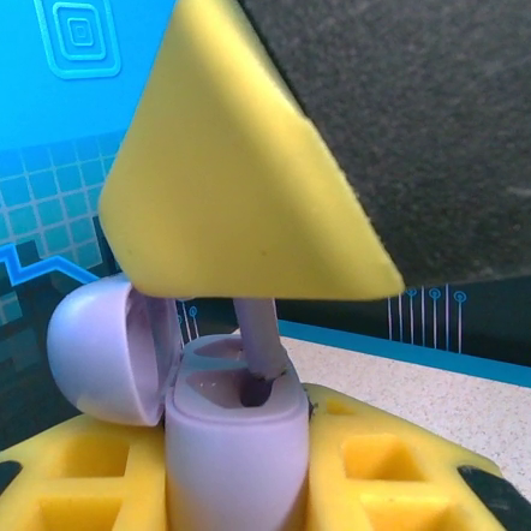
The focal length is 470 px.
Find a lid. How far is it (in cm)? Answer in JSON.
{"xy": [114, 338], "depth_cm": 6.3}
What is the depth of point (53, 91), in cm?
58.5
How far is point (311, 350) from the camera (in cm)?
79.5
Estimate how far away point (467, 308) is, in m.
0.702
